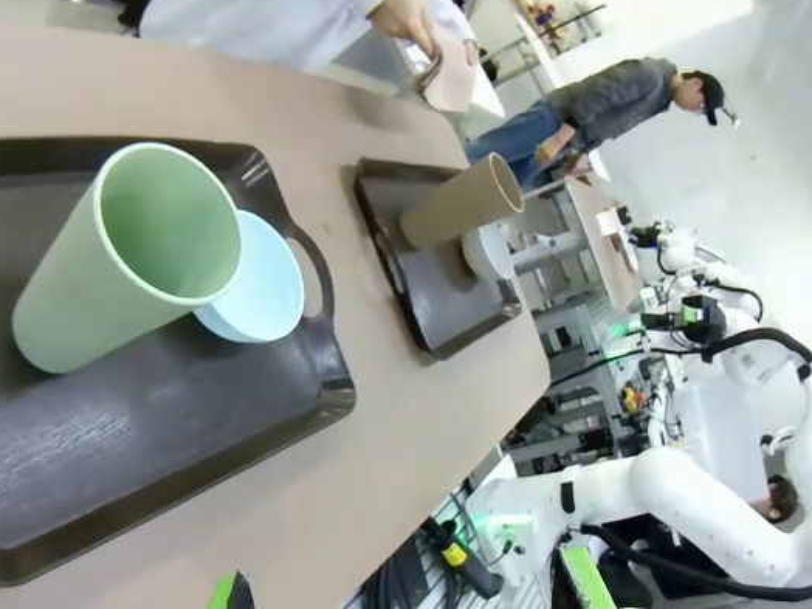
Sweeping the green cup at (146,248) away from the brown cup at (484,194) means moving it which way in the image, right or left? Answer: Left
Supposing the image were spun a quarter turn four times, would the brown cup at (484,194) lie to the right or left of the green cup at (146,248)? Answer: Right
